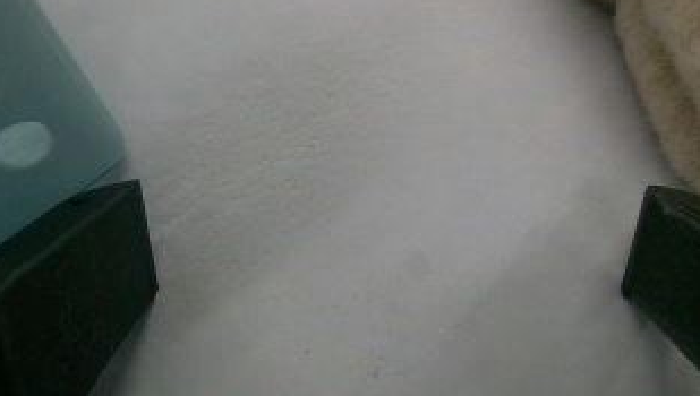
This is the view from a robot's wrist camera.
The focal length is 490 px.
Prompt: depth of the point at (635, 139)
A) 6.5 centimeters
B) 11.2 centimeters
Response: B

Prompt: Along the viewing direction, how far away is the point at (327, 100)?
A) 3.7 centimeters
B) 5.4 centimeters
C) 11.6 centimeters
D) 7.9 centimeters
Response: C

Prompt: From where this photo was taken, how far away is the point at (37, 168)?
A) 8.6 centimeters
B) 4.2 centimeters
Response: A

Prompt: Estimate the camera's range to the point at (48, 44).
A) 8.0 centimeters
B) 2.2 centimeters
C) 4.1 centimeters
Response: A

